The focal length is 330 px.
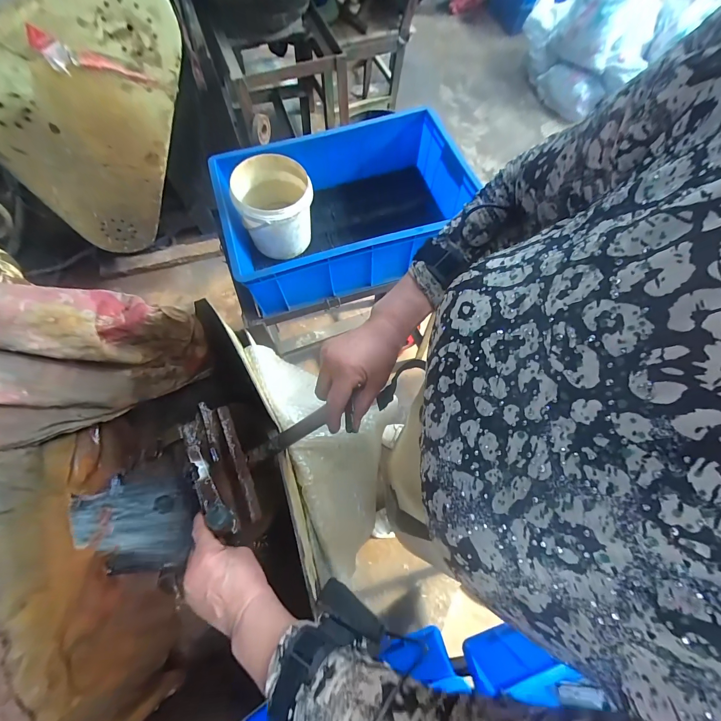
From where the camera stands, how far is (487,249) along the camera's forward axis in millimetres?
352

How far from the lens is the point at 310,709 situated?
9.38 inches

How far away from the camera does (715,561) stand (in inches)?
4.45

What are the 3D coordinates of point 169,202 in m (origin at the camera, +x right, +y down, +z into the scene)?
(-0.801, -0.660, 1.370)

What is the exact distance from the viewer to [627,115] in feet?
0.691

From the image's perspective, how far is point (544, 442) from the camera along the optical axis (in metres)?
0.167

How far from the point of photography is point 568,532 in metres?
0.148

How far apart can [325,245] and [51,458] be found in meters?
0.654

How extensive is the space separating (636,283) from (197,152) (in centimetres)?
141.1

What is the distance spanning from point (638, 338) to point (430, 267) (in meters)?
0.233

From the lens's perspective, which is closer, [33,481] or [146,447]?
[33,481]

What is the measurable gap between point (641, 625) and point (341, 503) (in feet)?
1.563

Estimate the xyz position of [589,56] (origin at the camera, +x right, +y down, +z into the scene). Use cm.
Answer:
(135.9, -180.3, 193.9)

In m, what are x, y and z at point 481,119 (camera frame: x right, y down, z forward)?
(0.805, -1.603, 2.176)

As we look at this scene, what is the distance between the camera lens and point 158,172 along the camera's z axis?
44.17 inches

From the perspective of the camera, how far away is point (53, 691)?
0.288 meters

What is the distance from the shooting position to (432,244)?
371 millimetres

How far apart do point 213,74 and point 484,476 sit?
5.005 ft

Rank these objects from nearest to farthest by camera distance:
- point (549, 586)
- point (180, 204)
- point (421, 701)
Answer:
point (549, 586) < point (421, 701) < point (180, 204)

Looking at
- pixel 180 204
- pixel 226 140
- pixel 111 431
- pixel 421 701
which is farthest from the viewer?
pixel 180 204

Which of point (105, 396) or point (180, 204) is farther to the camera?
point (180, 204)

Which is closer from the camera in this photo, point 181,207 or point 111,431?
point 111,431

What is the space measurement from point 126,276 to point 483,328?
5.739 ft
